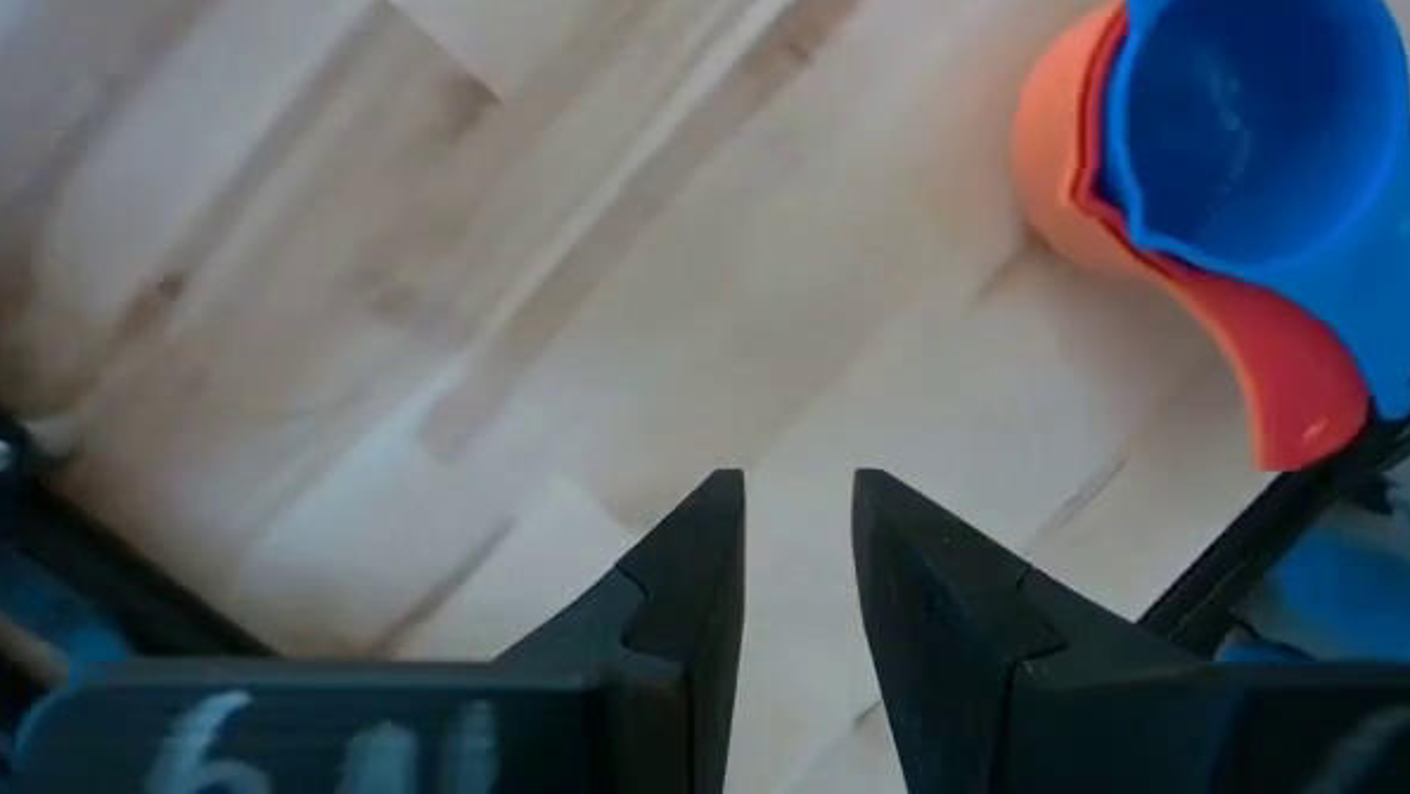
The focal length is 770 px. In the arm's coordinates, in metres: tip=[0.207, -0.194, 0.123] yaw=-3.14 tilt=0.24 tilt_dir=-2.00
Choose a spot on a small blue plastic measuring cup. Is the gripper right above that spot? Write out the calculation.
Small blue plastic measuring cup: at (1266, 188)
Going straight down, the gripper lands at: (727, 381)
Gap right in the image ≈ 0.147 m
Gap up in the image ≈ 0.057 m
Image right, in the arm's axes = (cos(yaw), sin(yaw)) = (cos(-3.14), sin(-3.14)) = (-1.000, -0.002)
Image up, in the arm's axes = (-sin(yaw), cos(yaw)) = (0.002, -1.000)
Move = gap right × image right + gap up × image up = 0.147 × (-1.000, -0.002) + 0.057 × (0.002, -1.000) = (-0.147, -0.057) m
New position = tip + move = (0.207, -0.194) + (-0.147, -0.057) = (0.060, -0.251) m
Distance to move = √((-0.147)² + (-0.057)²) = 0.158 m
Lined up (within 0.02 m)? 0.158 ≥ 0.02, so no
